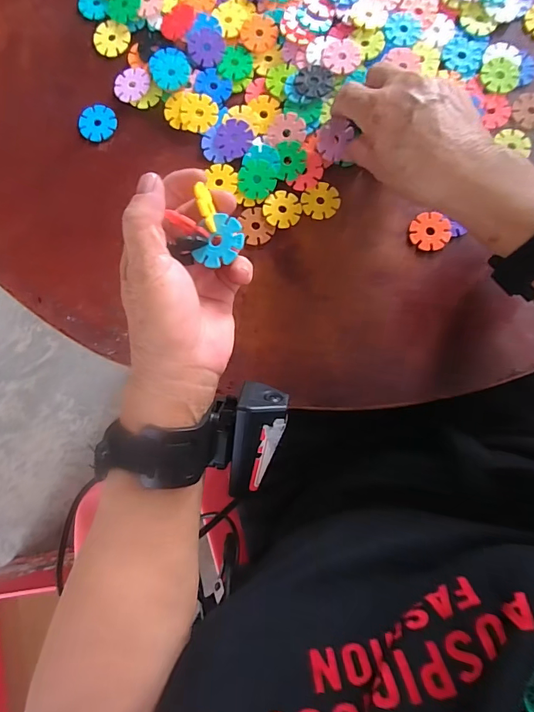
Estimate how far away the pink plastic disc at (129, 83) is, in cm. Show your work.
Opposite edges: (132, 66), (132, 104)
True size ≈ 3.3 cm
Size in pixels = 104 - 66 = 38 px
Focal length ≈ 410 px
Depth = focal length × true size / size in pixels = 410 × 3.3 / 38 = 35.6 cm
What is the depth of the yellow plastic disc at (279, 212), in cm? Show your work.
Opposite edges: (261, 209), (302, 209)
True size ≈ 3.3 cm
Size in pixels = 302 - 261 = 41 px
Depth = focal length × true size / size in pixels = 410 × 3.3 / 41 = 33.0 cm
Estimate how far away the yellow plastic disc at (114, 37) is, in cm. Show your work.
Opposite edges: (92, 39), (131, 39)
True size ≈ 3.4 cm
Size in pixels = 131 - 92 = 39 px
Depth = focal length × true size / size in pixels = 410 × 3.4 / 39 = 35.7 cm
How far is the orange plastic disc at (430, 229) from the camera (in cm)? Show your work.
Opposite edges: (408, 231), (452, 231)
True size ≈ 3.6 cm
Size in pixels = 452 - 408 = 44 px
Depth = focal length × true size / size in pixels = 410 × 3.6 / 44 = 33.5 cm
